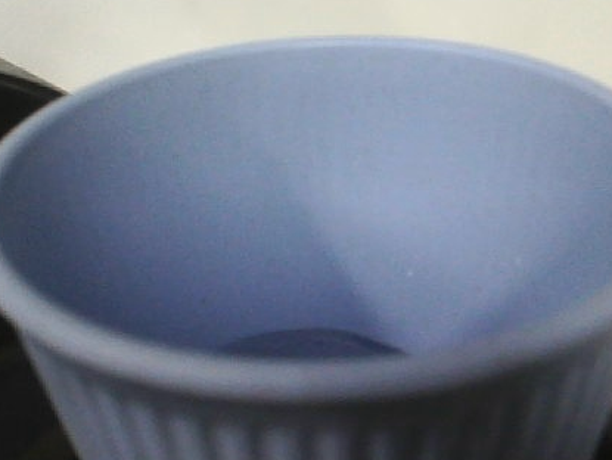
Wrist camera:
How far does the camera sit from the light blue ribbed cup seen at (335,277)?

13.9 cm

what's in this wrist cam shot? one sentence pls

A slightly blurry close-up looking over the rim into a light blue cup-like container with ribbed outer sides, against a pale background with dark areas at the edges.

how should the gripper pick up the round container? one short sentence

Pinch the rim gently, with one finger inside and one outside.

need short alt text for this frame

Close-up of a blue ribbed cup's open top

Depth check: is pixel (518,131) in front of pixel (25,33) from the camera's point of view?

Yes

